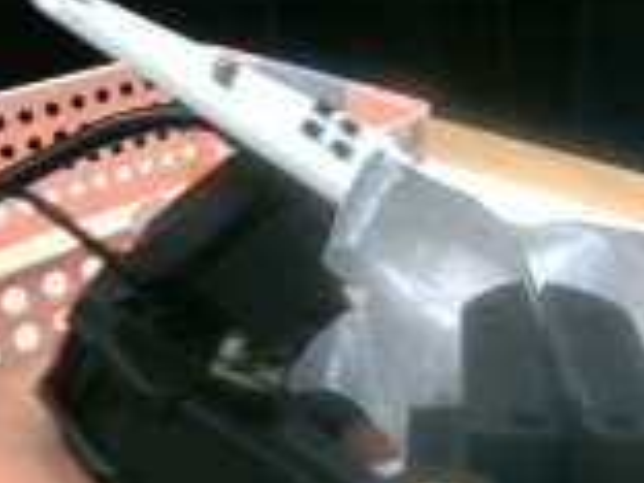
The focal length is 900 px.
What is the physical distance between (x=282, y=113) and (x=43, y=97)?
0.37 m

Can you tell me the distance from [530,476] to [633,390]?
1.6 centimetres

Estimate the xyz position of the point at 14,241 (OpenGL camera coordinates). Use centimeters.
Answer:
(-16.7, -0.2, -53.2)

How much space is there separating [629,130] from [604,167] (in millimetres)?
1130

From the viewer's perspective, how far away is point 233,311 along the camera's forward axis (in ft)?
0.63

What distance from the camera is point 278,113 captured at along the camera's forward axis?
17.9 centimetres

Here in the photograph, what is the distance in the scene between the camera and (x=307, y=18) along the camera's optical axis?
1.35 meters

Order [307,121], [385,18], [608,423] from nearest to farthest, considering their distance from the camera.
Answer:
[608,423] → [307,121] → [385,18]

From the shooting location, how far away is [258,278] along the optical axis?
188mm

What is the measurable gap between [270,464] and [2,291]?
6.87 inches

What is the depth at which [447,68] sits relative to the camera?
150.7cm

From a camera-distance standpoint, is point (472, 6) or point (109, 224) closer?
point (109, 224)

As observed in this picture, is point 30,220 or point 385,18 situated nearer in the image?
point 30,220

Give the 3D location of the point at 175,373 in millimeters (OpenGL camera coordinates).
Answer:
(-29, -27, -187)

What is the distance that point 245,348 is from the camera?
0.20 m

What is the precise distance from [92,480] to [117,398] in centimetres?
2.0

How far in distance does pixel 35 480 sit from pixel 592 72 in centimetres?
146.2

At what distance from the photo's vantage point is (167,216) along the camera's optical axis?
0.20m

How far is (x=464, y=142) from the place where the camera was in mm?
640

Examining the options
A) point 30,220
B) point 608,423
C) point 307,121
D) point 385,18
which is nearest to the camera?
point 608,423

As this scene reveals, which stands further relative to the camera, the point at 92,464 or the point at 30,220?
the point at 30,220

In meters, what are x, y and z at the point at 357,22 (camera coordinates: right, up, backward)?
(0.059, 0.329, -1.409)

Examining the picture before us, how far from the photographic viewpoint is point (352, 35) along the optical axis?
141.3 cm
